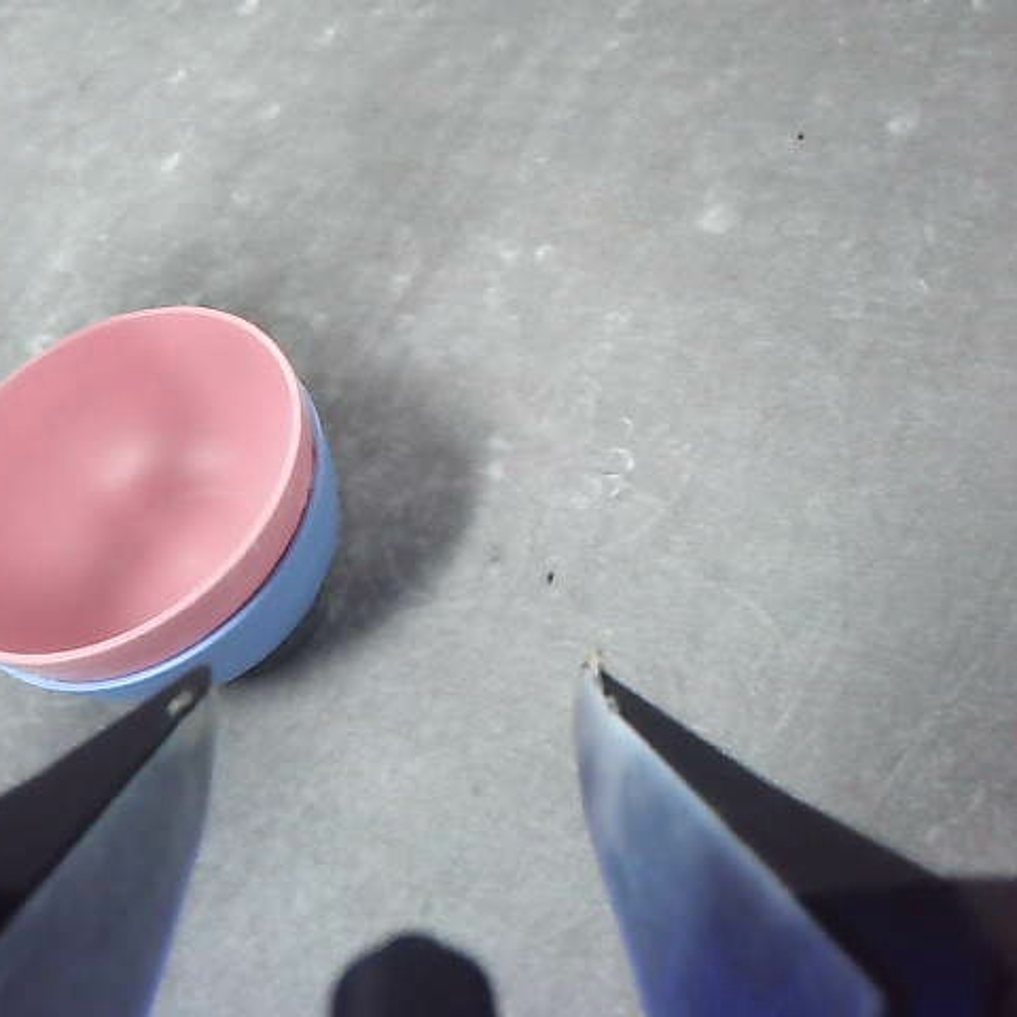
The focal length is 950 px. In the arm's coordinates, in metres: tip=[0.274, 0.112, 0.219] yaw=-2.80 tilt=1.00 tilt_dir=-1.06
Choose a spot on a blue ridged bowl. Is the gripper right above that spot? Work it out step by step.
Blue ridged bowl: at (287, 583)
Going straight down, the gripper lands at: (564, 954)
Error right in the image ~ -0.073 m
Error up in the image ~ 0.101 m
Image right, in the arm's axes = (cos(yaw), sin(yaw)) = (cos(-2.80), sin(-2.80)) = (-0.942, -0.335)
Image up, in the arm's axes = (-sin(yaw), cos(yaw)) = (0.335, -0.942)
Move = error right * image right + error up * image up = -0.073 * (-0.942, -0.335) + 0.101 * (0.335, -0.942) = (0.103, -0.071) m
Goal = tip + move = (0.274, 0.112) + (0.103, -0.071) = (0.377, 0.041) m
Distance to move = sqrt(0.103**2 + (-0.071)**2) = 0.125 m
Lined up (within 0.02 m)? 0.125 >= 0.02, so no
